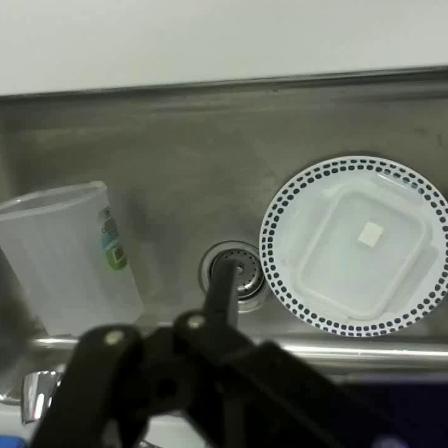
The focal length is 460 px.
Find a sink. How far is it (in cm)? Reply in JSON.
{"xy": [152, 149], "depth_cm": 62.3}
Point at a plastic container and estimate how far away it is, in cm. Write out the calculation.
Position in the image: (68, 268)
Edge pixels: (17, 277), (120, 245)
Size in the image = sqrt((120 - 17)^2 + (277 - 245)^2) = 108 px
Real size: about 15.7 cm
Distance = focal length * real size / size in the image = 460 * 15.7 / 108 = 66.9 cm
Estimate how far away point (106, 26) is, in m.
0.438
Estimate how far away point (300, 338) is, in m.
0.691
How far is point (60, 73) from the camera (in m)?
0.456
